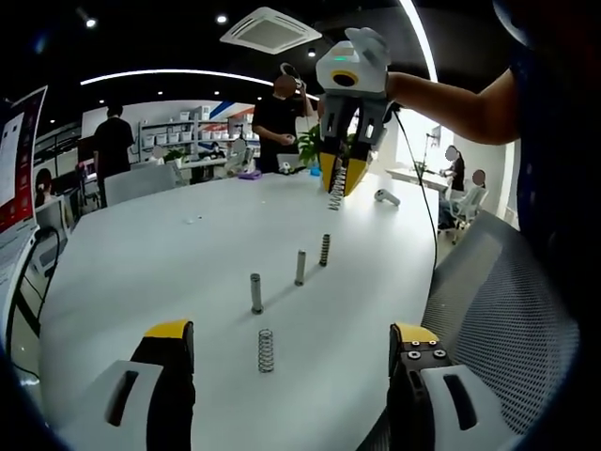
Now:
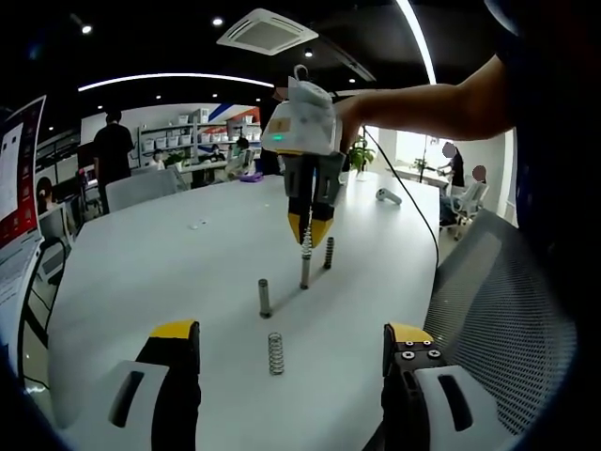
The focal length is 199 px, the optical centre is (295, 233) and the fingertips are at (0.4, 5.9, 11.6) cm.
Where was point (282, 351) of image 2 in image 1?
[272, 349]
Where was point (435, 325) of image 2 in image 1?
[431, 327]
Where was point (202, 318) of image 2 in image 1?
[193, 314]
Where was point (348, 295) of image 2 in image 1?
[345, 293]
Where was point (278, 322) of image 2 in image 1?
[270, 319]
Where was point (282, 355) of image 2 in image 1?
[272, 352]
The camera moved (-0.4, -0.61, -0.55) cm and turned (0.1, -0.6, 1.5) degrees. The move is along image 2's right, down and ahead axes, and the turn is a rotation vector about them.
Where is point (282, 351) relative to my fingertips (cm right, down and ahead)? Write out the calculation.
In image 1: (272, 349)
Lens distortion: too large to triangulate
Estimated depth ≈ 20.2 cm
Right of the camera ≈ -1.5 cm
Down from the camera ≈ 13.7 cm
Offset = (right, down, depth) - fingertips = (-1.5, 13.7, 20.2) - (0.4, 5.9, 11.6) = (-1.9, 7.8, 8.6) cm
Would the fingertips close on that exact spot? no
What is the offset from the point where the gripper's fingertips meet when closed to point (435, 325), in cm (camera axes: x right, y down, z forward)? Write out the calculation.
In image 1: (431, 327)
Lens distortion: too large to triangulate
Estimated depth ≈ 22.7 cm
Right of the camera ≈ 21.7 cm
Down from the camera ≈ 14.2 cm
Offset = (right, down, depth) - fingertips = (21.7, 14.2, 22.7) - (0.4, 5.9, 11.6) = (21.3, 8.3, 11.1) cm
Would the fingertips close on that exact spot? no
